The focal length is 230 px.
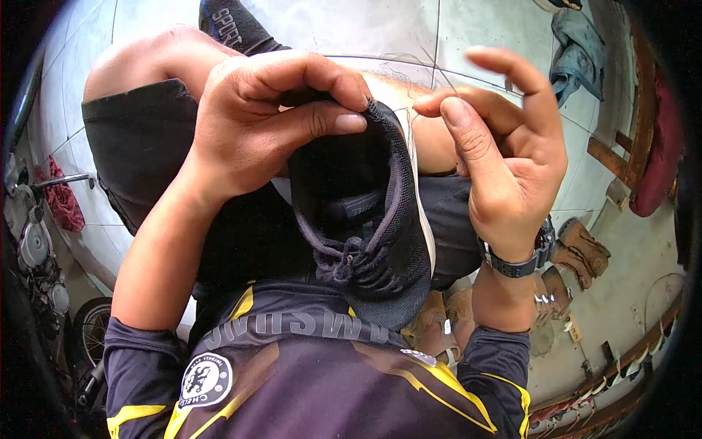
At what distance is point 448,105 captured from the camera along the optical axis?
4.35 inches

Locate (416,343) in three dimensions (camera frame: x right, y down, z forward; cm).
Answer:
(18.4, 35.5, 52.5)

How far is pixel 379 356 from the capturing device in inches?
6.73

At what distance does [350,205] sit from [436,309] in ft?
1.57

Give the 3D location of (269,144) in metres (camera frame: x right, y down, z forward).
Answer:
(-0.044, -0.038, 0.115)

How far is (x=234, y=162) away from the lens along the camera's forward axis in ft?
0.38

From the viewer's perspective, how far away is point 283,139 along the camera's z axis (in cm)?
11.8

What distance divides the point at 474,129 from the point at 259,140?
0.393 ft

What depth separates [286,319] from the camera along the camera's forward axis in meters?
0.21

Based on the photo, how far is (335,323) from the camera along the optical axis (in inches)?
8.81

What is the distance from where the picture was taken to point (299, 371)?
0.474ft

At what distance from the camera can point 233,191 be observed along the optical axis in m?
0.13

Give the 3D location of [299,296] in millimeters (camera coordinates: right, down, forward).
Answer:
(-59, 98, 250)

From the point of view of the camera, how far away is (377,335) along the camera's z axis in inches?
8.95

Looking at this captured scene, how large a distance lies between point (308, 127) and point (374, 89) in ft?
0.42

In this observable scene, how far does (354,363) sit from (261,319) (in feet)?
0.35
